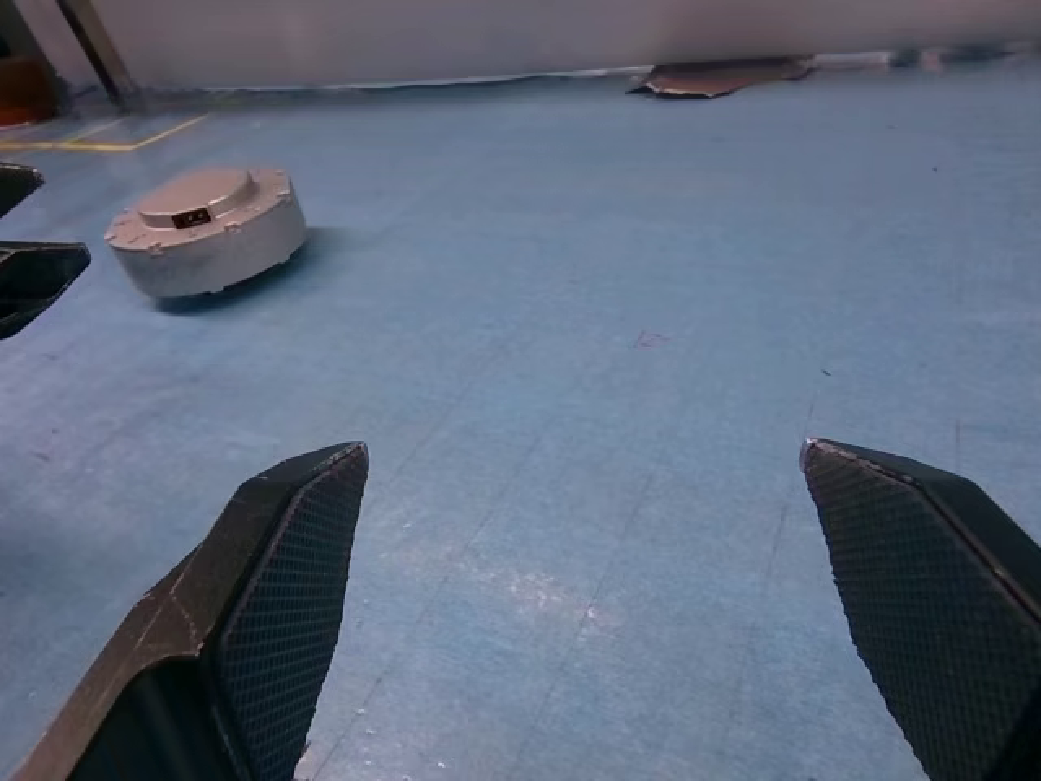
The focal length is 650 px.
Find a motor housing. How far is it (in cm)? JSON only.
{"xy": [213, 251], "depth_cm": 33.0}
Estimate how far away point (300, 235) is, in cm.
36.9
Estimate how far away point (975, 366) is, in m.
0.218
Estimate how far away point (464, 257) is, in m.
0.349
